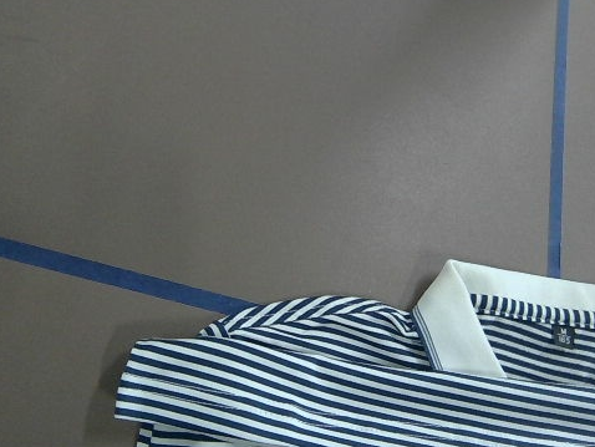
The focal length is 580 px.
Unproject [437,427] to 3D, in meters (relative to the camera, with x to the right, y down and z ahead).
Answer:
(0.077, 0.112, 0.321)

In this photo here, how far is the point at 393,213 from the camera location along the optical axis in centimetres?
36.0

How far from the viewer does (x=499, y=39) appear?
426mm

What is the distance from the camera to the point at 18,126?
1.037 feet

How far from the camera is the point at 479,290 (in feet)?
1.152

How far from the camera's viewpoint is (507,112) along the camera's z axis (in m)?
0.407

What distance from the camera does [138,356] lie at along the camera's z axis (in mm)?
287

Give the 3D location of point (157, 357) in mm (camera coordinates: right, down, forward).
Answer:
(-69, 67, 289)

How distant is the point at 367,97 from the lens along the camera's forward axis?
38.0cm

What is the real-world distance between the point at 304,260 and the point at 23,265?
0.150 metres

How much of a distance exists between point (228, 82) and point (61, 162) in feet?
0.361

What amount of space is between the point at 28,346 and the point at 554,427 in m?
0.291

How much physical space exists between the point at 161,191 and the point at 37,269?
0.076 meters

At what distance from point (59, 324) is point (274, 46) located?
0.697 feet

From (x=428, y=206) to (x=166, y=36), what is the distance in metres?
0.196

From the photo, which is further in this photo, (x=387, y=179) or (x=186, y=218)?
(x=387, y=179)

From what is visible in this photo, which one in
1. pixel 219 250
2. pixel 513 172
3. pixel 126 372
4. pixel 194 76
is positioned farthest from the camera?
pixel 513 172

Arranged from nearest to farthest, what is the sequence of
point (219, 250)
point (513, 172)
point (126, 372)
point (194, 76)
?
1. point (126, 372)
2. point (219, 250)
3. point (194, 76)
4. point (513, 172)

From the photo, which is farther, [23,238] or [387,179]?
[387,179]

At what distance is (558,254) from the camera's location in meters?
0.384

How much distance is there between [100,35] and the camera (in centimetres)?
34.4

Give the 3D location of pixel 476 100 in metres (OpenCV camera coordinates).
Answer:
(0.125, -0.086, 0.403)

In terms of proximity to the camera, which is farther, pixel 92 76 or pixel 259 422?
pixel 92 76
